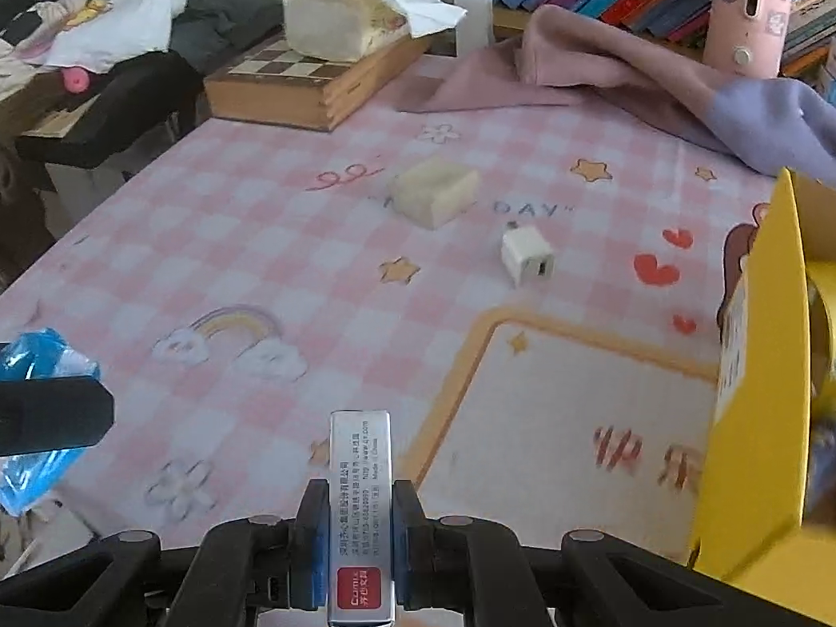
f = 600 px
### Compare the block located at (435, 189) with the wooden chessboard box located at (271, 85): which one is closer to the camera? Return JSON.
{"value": "block"}

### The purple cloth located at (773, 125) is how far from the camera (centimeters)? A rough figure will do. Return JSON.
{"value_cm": 40}

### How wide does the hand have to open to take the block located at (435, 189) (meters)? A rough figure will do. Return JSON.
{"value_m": 0.06}

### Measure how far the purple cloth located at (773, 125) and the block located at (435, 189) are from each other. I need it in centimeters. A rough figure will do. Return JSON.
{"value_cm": 32}

